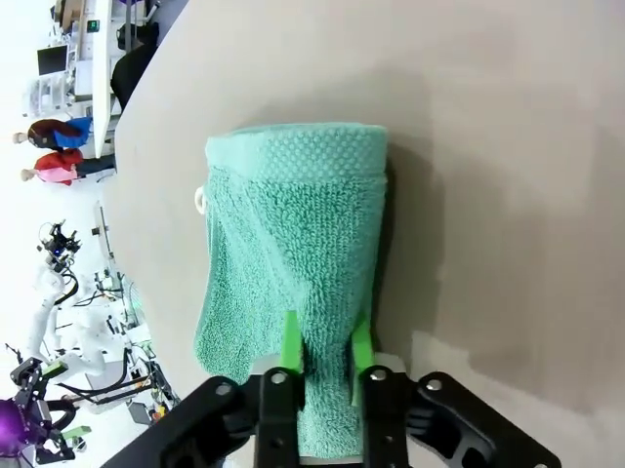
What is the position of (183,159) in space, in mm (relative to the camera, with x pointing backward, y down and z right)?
(-337, -80, -133)

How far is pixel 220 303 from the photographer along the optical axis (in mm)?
217

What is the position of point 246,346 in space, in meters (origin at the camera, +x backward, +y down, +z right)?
(-0.207, 0.066, -0.041)

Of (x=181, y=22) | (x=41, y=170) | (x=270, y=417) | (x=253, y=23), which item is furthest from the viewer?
(x=41, y=170)

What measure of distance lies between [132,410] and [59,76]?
4.521 metres

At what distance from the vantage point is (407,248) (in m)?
0.147

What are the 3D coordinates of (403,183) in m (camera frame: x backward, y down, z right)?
(-0.142, -0.023, 0.037)

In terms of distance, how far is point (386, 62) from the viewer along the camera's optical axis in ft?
0.441

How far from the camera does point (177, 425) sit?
3.16 inches

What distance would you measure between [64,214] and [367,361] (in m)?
5.153

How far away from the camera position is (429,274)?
14.1 cm

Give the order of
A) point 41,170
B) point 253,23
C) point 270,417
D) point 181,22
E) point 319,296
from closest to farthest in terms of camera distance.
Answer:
point 270,417
point 319,296
point 253,23
point 181,22
point 41,170

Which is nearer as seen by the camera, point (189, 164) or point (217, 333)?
point (217, 333)

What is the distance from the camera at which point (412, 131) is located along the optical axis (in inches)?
5.24

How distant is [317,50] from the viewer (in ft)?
0.535

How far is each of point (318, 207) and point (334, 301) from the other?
0.113 feet

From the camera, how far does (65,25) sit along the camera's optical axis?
260.9 cm

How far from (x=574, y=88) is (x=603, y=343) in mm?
83

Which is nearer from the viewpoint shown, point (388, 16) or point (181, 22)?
point (388, 16)

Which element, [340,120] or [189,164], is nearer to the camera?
[340,120]

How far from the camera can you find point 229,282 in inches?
8.22

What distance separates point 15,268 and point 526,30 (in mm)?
5175

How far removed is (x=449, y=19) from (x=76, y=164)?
191.84 inches
